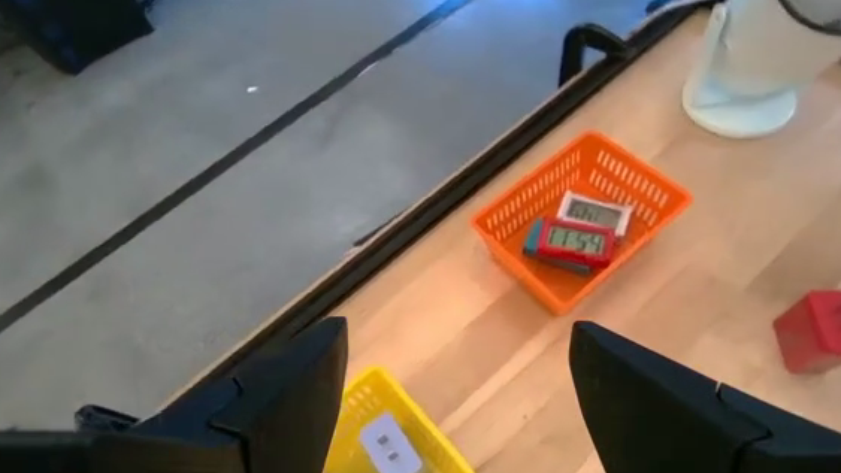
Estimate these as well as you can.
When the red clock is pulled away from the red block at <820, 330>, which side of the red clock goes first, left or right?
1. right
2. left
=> 2
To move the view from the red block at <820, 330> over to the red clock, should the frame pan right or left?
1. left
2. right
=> 1
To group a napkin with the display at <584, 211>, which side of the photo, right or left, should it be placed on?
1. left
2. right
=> 2
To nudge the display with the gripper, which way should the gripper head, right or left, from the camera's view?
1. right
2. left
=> 1
